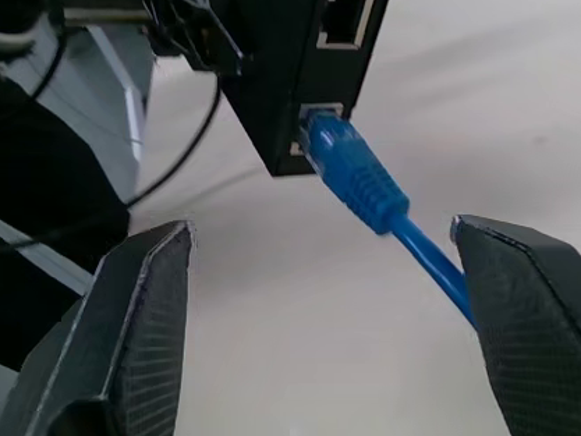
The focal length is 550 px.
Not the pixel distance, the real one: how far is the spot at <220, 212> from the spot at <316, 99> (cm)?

19.2 cm.

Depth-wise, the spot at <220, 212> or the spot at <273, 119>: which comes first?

The spot at <273, 119>.

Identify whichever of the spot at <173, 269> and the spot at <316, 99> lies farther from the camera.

The spot at <316, 99>.

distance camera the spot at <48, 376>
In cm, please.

6.2 cm.

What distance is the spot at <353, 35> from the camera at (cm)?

13.3 cm.

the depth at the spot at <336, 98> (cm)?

14.3 cm.

